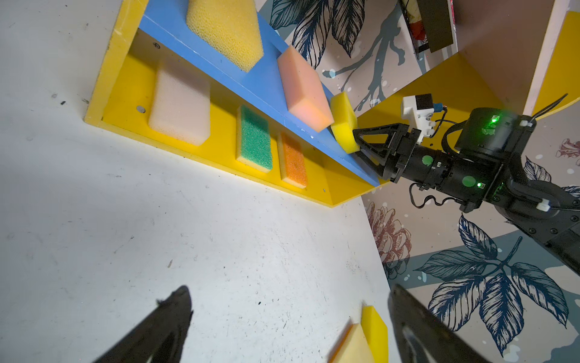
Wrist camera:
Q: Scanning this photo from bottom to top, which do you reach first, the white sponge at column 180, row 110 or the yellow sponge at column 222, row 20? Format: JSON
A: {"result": "the white sponge"}
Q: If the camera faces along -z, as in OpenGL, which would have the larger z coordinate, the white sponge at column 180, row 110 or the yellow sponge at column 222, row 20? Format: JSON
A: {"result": "the yellow sponge"}
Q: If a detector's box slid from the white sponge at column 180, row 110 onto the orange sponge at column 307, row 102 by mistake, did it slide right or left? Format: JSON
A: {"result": "right"}
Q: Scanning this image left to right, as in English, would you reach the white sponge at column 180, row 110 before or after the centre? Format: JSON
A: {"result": "before"}
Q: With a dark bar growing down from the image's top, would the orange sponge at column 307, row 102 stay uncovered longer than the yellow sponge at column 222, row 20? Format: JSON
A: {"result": "yes"}
